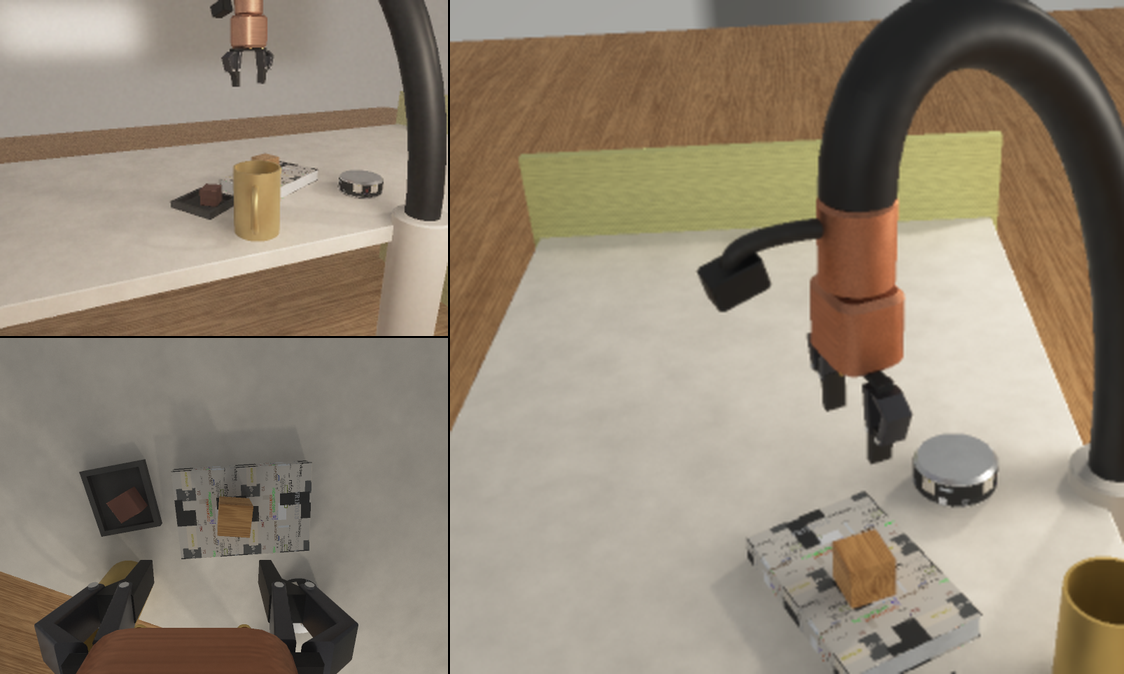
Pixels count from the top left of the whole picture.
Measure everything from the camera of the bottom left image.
To point right at the tray, I need to shift 146 millimeters to the left and 11 millimeters up.
From the fingertips, the distance to the cube at (127, 504) comes to 215 millimeters.
With respect to the fingers, the block at (234, 517) is located on the right.
Counting only the direction the gripper points, the block at (234, 517) is ahead of the jaw tips by 152 millimeters.
Looking through the camera, the tray is about 354 millimeters away.
